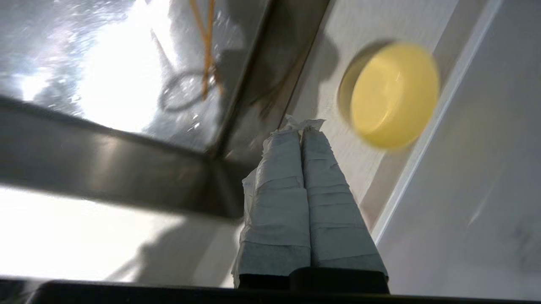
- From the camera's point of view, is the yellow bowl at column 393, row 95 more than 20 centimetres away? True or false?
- True
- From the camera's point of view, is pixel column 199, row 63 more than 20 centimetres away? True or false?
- True
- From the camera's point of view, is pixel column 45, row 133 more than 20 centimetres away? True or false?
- True
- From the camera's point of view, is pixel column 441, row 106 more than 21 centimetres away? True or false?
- True
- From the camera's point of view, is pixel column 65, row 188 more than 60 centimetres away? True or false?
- False
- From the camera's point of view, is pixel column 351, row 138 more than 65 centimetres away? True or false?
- False
